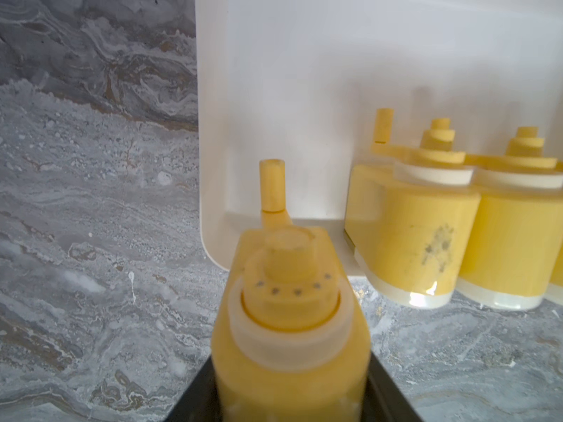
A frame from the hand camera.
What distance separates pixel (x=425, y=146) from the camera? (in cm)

It's 11.4 centimetres away.

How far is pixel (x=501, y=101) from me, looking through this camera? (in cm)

Roughly 17.1 centimetres from the viewpoint.

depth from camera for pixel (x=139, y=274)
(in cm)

Its depth is about 20.6 centimetres.

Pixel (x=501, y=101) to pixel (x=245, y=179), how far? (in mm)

About 199 millimetres, straight-line.

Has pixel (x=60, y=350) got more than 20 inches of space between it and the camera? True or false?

false

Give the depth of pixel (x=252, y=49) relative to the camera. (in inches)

Depth: 6.3 inches.

